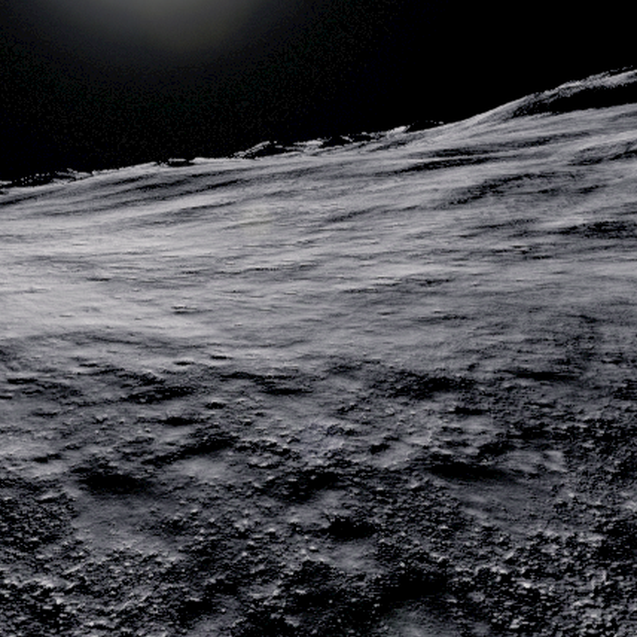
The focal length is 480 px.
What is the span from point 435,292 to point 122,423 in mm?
11433

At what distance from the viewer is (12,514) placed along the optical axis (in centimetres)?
687

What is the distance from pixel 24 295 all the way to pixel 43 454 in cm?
1103

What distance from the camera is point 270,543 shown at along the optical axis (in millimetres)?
6714

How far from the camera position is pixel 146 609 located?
571cm

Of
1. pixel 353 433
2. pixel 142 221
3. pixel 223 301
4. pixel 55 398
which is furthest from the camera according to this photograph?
pixel 142 221

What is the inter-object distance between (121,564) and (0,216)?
71913 mm

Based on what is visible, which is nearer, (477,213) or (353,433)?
(353,433)

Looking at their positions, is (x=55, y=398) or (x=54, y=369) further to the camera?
(x=54, y=369)

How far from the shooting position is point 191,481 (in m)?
7.75

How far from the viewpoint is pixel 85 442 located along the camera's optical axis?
8.57m

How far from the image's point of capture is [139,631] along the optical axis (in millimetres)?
5451

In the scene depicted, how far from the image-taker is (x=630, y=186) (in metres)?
33.5

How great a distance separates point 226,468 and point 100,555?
2.34m

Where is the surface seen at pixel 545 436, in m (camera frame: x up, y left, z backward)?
(-2.18, -4.15, -9.17)

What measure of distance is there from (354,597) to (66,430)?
6161 mm

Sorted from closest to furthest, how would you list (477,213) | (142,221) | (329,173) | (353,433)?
(353,433) < (477,213) < (142,221) < (329,173)

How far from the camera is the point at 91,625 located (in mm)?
5452

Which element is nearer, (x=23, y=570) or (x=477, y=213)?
(x=23, y=570)

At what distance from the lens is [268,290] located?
18.0 metres

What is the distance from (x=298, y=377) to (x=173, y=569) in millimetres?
5625

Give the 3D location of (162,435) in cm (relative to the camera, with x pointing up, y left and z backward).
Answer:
(-223, 301, -893)

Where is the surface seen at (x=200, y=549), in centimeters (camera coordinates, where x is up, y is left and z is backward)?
(-323, 167, -656)
